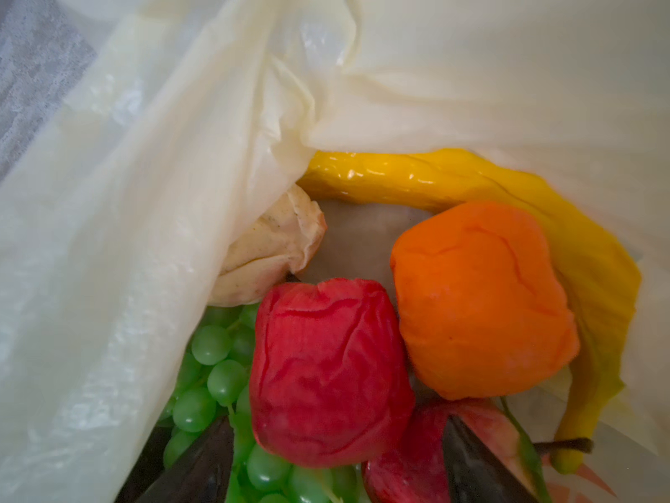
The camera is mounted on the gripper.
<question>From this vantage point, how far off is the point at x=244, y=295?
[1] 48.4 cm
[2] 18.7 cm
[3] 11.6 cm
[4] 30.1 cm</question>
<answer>3</answer>
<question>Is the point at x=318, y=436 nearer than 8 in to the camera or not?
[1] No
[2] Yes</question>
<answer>2</answer>
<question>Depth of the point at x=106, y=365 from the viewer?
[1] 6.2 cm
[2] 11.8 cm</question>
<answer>1</answer>
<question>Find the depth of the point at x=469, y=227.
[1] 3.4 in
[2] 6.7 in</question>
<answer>1</answer>
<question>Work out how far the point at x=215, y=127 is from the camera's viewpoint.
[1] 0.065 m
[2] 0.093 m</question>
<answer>1</answer>
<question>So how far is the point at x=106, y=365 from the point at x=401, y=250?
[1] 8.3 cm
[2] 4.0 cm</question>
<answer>1</answer>
